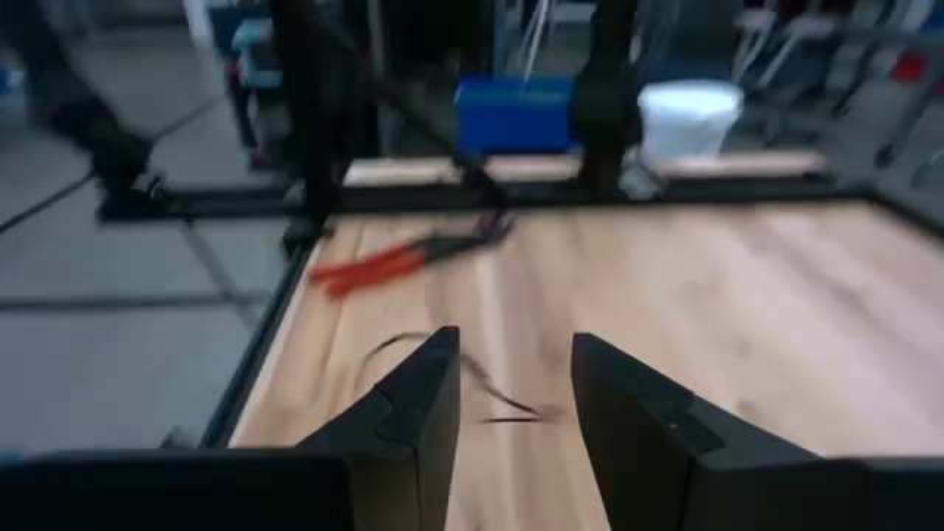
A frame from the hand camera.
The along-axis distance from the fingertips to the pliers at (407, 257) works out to 39 centimeters.
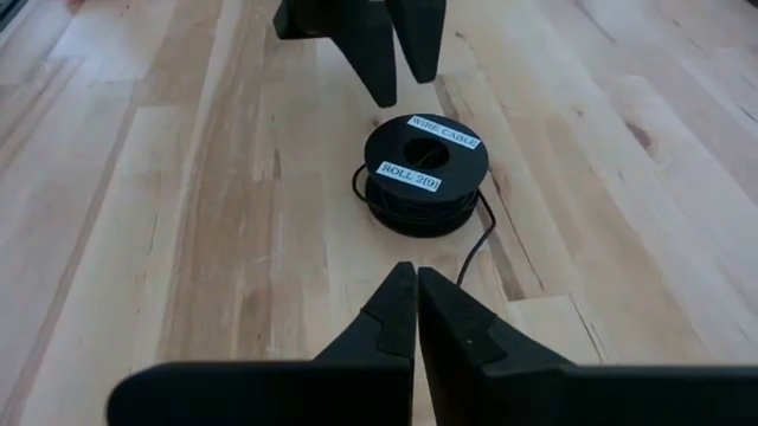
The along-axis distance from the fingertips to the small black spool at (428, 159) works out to 11 centimeters.
